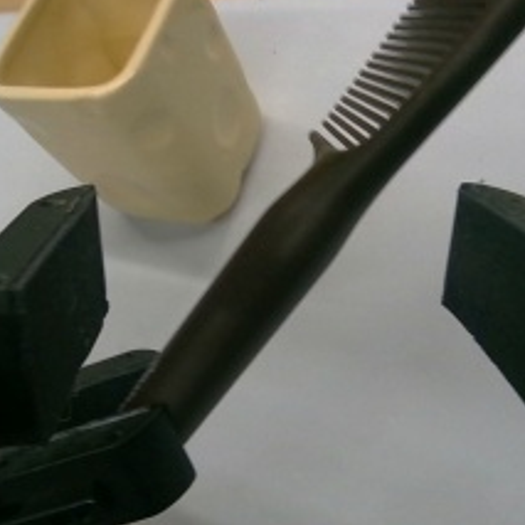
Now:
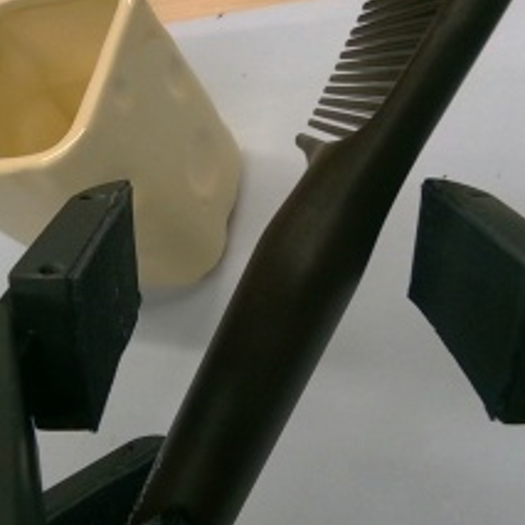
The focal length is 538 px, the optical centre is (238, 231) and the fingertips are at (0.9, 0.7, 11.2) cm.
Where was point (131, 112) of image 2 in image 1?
[173, 63]
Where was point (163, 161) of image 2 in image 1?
[194, 109]
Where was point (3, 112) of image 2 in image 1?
[66, 52]
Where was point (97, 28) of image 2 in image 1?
out of view
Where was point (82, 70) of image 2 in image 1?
[135, 26]
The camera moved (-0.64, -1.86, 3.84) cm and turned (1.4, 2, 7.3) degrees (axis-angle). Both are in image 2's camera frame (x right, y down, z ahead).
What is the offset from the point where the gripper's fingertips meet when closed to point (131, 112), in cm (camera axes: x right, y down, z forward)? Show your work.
Same point in image 1: (173, 63)
Lens distortion: small
Corrected for the turn = (173, 63) rotated by (-1.4, -2, -7.3) degrees = (134, 87)
Disparity in y = 87 - 112 = -25 px
Pixels from centre = 87 - 231 = -144 px
Depth = (focal length * move down - pixels from centre * move ahead) / disparity = (538 * (-1.86) - (-144) * 3.84) / (-25) = (-1000.68 - (-552.96)) / (-25) = -447.72 / (-25) = 17.9 cm
Right of the camera = (x - centre x) * depth / focal length = (131 - 238) * 17.9 / 538 = -3.6 cm
Down from the camera = (y - centre y) * depth / focal length = (112 - 231) * 17.9 / 538 = -4.0 cm
Offset = (right, down, depth) - fingertips = (-3.6, -4.0, 17.9) - (0.9, 0.7, 11.2) = (-4.5, -4.7, 6.7) cm
Between the fingers? no
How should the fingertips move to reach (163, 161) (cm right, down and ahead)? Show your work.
Same point in image 1: (194, 109)
Lens distortion: small
Corrected for the turn = (194, 109) rotated by (-1.4, -2, -7.3) degrees = (161, 130)
Disparity in y = 130 - 161 = -31 px
Pixels from centre = 130 - 231 = -101 px
Depth = (focal length * move down - pixels from centre * move ahead) / disparity = (538 * (-1.86) - (-101) * 3.84) / (-31) = (-1000.68 - (-387.84)) / (-31) = -612.84 / (-31) = 19.8 cm
Right of the camera = (x - centre x) * depth / focal length = (163 - 238) * 19.8 / 538 = -2.8 cm
Down from the camera = (y - centre y) * depth / focal length = (161 - 231) * 19.8 / 538 = -2.6 cm
Offset = (right, down, depth) - fingertips = (-2.8, -2.6, 19.8) - (0.9, 0.7, 11.2) = (-3.7, -3.3, 8.6) cm
Between the fingers? no
